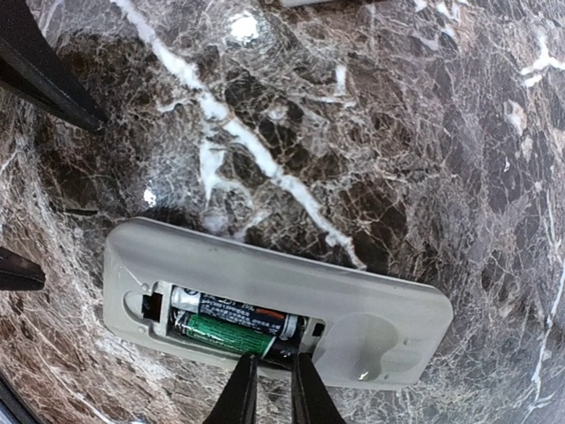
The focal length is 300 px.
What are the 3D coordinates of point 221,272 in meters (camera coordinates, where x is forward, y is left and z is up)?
(0.090, 0.016, -0.018)

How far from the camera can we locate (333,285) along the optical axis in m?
0.09

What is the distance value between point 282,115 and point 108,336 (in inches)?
4.84

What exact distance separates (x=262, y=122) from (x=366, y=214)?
50 millimetres

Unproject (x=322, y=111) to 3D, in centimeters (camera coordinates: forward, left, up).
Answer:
(10.0, -1.7, 3.5)

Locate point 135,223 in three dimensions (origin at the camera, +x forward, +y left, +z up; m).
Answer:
(0.092, 0.045, -0.004)

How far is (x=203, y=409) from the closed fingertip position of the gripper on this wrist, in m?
0.07

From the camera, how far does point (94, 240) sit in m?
0.11

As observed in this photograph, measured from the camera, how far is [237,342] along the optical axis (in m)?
0.09

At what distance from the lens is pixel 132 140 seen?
0.10 meters

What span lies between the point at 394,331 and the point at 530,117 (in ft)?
0.37

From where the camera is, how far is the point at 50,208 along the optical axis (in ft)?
0.35

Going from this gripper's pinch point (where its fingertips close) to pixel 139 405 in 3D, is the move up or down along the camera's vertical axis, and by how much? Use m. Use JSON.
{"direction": "down", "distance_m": 0.051}

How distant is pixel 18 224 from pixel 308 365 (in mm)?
139

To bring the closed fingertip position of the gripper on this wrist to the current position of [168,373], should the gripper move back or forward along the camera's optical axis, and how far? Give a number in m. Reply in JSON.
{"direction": "forward", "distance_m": 0.029}

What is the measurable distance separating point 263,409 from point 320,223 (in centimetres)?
9.7

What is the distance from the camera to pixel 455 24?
0.09 meters

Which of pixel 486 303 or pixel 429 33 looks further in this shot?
pixel 486 303

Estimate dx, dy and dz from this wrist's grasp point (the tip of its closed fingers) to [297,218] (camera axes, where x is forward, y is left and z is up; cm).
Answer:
(1.4, -0.8, 5.0)

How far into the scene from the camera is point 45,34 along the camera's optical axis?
3.56 inches

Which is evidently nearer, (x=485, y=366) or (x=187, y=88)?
(x=187, y=88)

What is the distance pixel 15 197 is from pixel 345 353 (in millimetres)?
155

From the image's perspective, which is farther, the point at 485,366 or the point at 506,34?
the point at 485,366

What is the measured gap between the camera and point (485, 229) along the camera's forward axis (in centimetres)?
10.8

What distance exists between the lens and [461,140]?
10.1 cm
